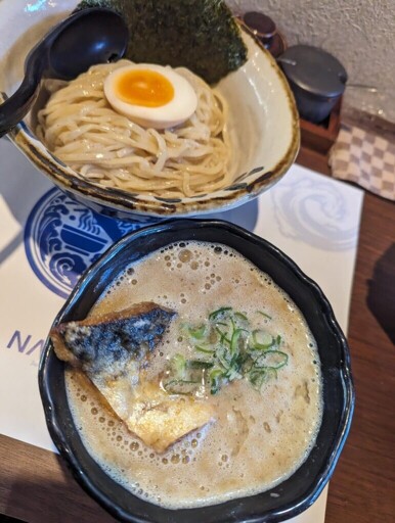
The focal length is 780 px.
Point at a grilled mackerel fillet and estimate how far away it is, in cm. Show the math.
Position in the image: (124, 376)
Endpoints: (87, 319), (183, 435)
Size in the image = √((183 − 87)² + (435 − 319)²) = 151 px
True size ≈ 7.7 cm
Distance = focal length × true size ÷ size in the image = 780 × 7.7 ÷ 151 = 39.8 cm
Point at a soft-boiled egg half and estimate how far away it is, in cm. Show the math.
Position in the image: (150, 95)
Endpoints: (104, 83), (195, 106)
Size in the image = √((195 − 104)² + (106 − 83)²) = 94 px
True size ≈ 6.1 cm
Distance = focal length × true size ÷ size in the image = 780 × 6.1 ÷ 94 = 50.6 cm
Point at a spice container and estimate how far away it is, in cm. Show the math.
Position in the image: (313, 80)
Endpoints: (300, 45), (327, 115)
Size in the image = √((327 − 300)² + (115 − 45)²) = 75 px
True size ≈ 5.7 cm
Distance = focal length × true size ÷ size in the image = 780 × 5.7 ÷ 75 = 59.3 cm
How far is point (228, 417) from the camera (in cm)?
40.4
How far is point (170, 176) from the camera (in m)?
0.50
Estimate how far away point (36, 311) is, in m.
0.45
